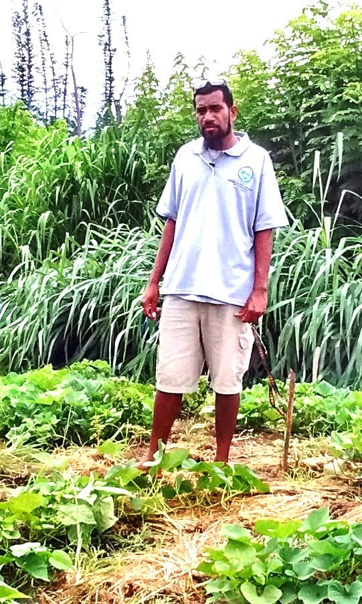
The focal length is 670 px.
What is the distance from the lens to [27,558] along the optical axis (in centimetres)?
164

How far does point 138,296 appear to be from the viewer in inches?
162

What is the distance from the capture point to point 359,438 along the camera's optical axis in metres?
2.28

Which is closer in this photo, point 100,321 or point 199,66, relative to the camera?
point 100,321

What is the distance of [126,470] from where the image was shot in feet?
6.65

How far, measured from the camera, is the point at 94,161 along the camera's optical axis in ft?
18.3

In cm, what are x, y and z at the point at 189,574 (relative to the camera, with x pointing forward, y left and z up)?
(165, -2, -67)

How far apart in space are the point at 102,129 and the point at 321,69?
2.06 m

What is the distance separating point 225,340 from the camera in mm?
2377

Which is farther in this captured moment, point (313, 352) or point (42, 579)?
point (313, 352)

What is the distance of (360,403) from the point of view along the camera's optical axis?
9.02 feet

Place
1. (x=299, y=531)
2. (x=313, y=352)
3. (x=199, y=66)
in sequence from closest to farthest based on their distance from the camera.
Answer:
1. (x=299, y=531)
2. (x=313, y=352)
3. (x=199, y=66)

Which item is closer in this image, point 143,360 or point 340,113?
point 143,360

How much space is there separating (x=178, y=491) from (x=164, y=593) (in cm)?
53

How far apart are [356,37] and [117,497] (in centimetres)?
406

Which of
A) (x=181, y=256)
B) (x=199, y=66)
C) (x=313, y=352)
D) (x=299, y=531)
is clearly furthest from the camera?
(x=199, y=66)

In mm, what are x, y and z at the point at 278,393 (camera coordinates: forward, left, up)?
(2633, -383, -362)

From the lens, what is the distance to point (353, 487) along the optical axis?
2.24m

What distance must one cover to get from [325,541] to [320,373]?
221cm

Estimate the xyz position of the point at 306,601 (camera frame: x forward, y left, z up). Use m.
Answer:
(1.40, -0.26, -0.63)

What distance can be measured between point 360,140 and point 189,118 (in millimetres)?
1528

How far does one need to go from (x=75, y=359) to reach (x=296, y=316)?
1.48 m

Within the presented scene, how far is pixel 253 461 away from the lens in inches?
104
